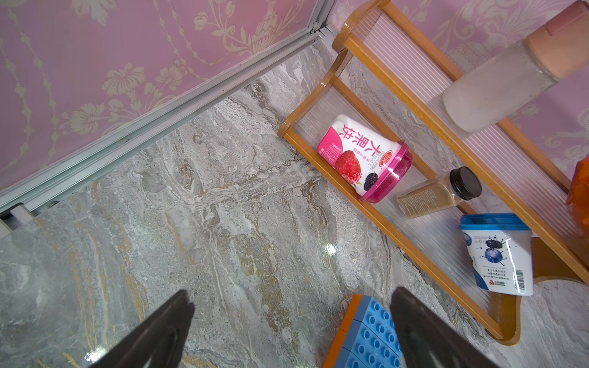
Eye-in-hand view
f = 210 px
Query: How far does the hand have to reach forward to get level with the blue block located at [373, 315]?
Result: Approximately 94 mm.
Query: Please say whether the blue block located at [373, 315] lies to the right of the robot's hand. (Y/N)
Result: Y.
